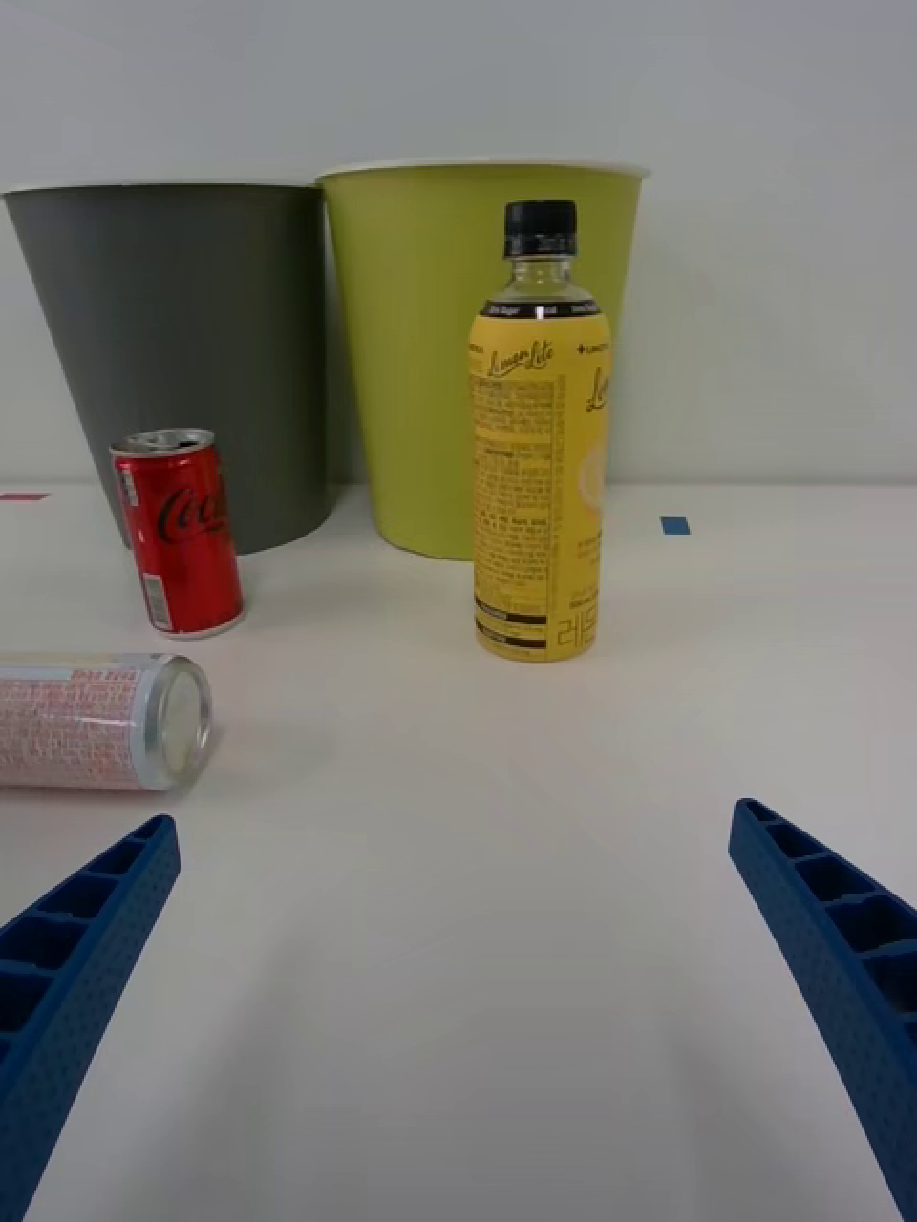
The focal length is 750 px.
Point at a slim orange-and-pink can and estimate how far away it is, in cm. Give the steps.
Position in the image: (102, 722)
Edges: (106, 657), (106, 791)
Size in pixels = 791 - 657 = 134 px
Actual size ≈ 5.0 cm
Distance from the camera = focal length × actual size / size in pixels = 750 × 5.0 / 134 = 28.0 cm
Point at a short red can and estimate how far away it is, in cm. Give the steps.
Position in the image: (176, 531)
Edges: (160, 431), (202, 633)
Size in pixels = √((202 - 160)² + (633 - 431)²) = 206 px
Actual size ≈ 11.0 cm
Distance from the camera = focal length × actual size / size in pixels = 750 × 11.0 / 206 = 40.0 cm
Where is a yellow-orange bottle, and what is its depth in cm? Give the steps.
Position in the image: (539, 443)
Edges: (539, 230), (539, 661)
Size in pixels = 661 - 230 = 431 px
Actual size ≈ 19.4 cm
Distance from the camera = focal length × actual size / size in pixels = 750 × 19.4 / 431 = 33.8 cm
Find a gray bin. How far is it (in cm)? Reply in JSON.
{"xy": [180, 356], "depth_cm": 44.8}
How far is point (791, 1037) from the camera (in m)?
0.198
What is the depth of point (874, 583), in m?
0.451
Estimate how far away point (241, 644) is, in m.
0.404
